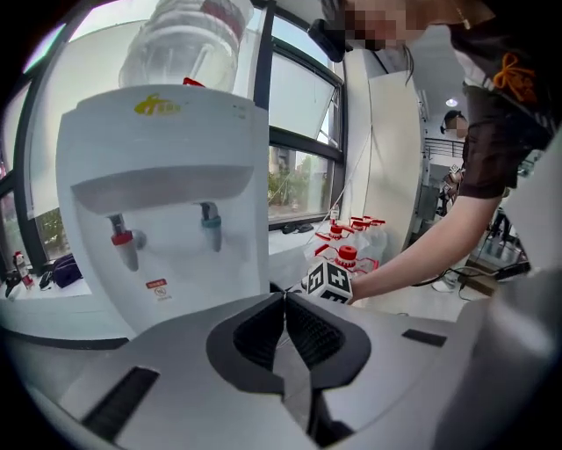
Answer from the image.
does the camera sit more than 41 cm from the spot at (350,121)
yes

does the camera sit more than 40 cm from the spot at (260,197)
no

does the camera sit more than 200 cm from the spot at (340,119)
no

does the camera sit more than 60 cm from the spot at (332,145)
yes

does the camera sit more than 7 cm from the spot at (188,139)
yes

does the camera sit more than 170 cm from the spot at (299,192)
no

